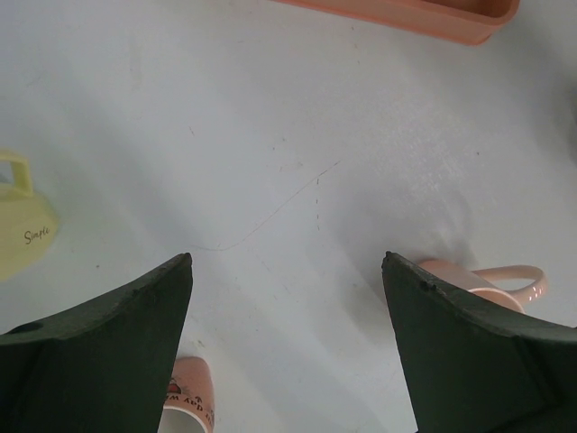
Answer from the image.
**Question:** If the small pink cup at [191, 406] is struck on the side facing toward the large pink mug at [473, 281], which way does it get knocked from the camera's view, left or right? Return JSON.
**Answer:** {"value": "left"}

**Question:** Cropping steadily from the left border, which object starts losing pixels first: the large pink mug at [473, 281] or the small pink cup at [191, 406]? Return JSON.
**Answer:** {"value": "the small pink cup"}

